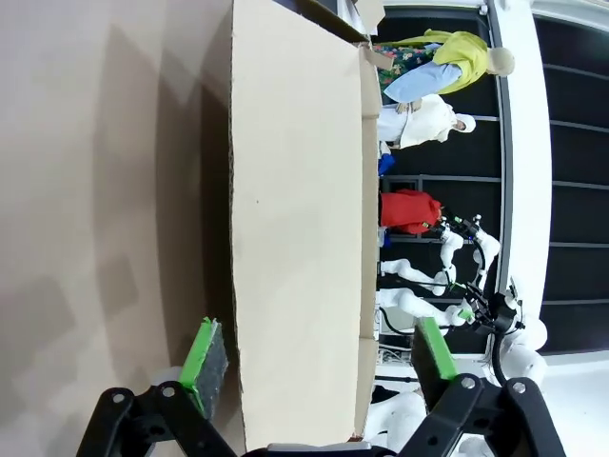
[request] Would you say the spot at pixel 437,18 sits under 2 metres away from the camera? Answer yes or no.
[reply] No
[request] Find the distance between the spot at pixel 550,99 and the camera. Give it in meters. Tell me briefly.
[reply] Maybe 3.61 metres.
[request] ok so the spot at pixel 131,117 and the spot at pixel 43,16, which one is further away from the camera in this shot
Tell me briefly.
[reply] The spot at pixel 131,117 is the farther one.
